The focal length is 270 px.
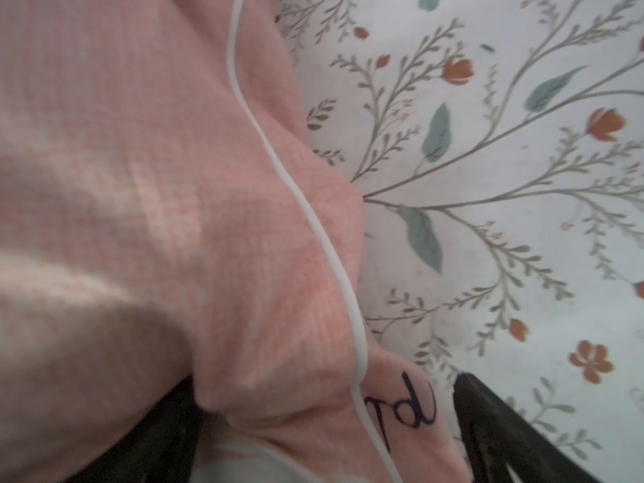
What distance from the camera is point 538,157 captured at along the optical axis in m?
0.134

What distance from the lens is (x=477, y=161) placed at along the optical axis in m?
0.142

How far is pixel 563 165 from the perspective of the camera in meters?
0.131

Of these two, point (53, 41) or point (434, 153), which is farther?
point (434, 153)

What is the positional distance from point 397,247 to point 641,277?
0.109 metres

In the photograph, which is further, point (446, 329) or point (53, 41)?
point (446, 329)

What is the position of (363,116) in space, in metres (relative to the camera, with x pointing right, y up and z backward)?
(0.025, 0.071, -0.162)

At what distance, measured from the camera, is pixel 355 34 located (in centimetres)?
16.7

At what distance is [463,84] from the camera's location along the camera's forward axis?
0.482 feet

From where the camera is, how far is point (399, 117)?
0.156 m

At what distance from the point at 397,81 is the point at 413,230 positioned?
83mm

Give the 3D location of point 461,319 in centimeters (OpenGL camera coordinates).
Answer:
(7.3, -3.8, -14.0)

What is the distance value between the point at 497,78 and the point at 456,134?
3.4 centimetres

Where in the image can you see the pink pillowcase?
(113, 209)

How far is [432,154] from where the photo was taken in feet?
0.490

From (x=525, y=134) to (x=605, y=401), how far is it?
124mm

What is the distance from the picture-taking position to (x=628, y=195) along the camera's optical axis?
12.3cm

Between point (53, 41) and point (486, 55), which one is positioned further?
point (486, 55)
